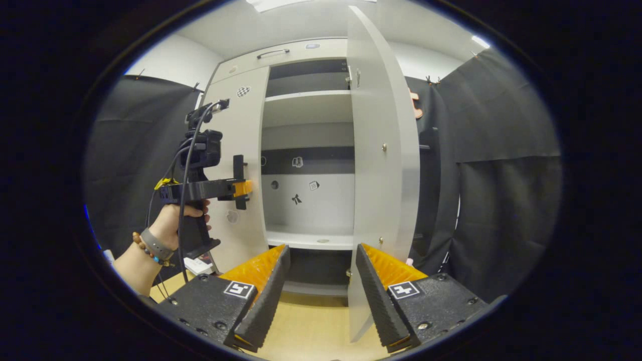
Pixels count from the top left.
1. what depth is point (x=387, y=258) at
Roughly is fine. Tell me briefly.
Judging by eye, point (x=387, y=258) is 105 mm from the camera.
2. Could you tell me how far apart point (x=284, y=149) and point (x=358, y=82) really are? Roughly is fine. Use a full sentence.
The actual distance between point (x=284, y=149) and point (x=358, y=82) is close to 455 mm.
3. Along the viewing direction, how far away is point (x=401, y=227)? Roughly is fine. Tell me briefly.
Point (x=401, y=227) is at a depth of 99 mm.
